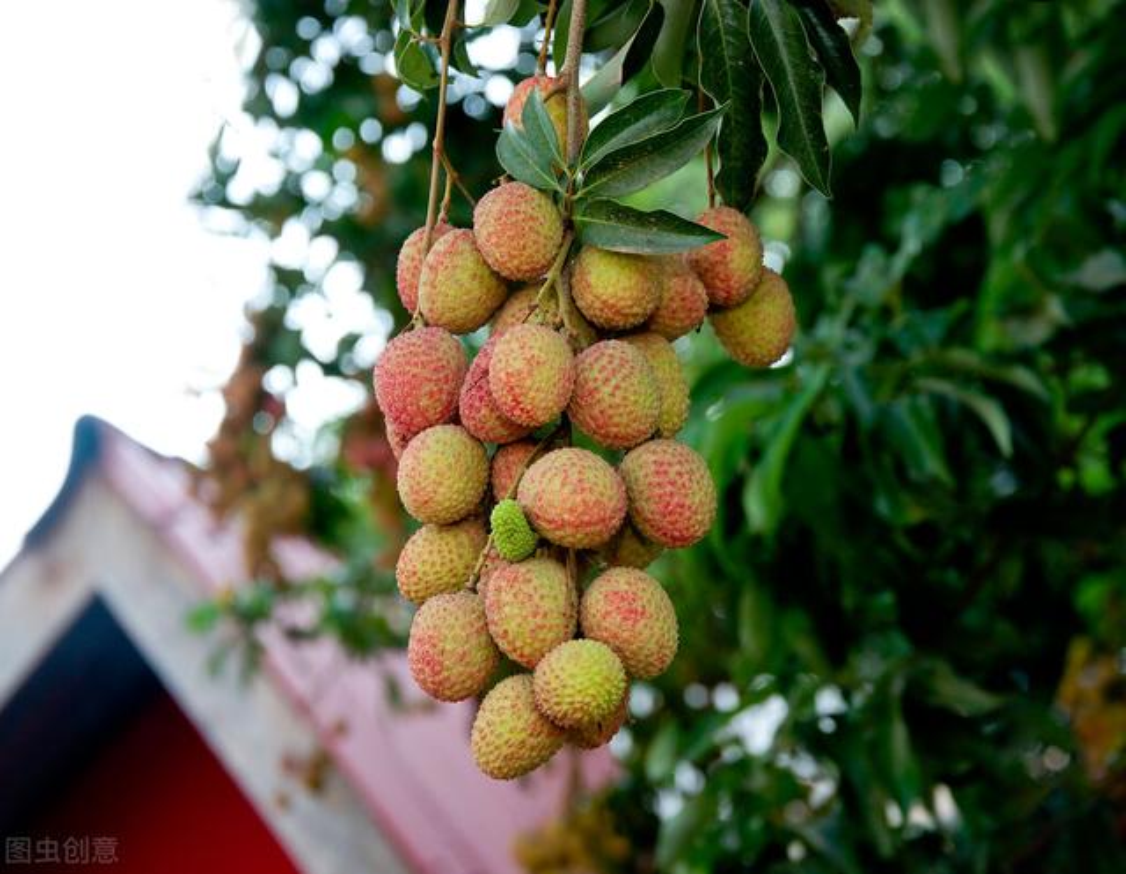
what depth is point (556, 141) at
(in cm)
66.2cm
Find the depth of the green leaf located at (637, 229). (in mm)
651mm
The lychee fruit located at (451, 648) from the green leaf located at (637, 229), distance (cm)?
14.6cm
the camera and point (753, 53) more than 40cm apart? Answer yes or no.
Yes
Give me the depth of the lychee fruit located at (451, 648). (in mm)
637mm
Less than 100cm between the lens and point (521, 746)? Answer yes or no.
Yes
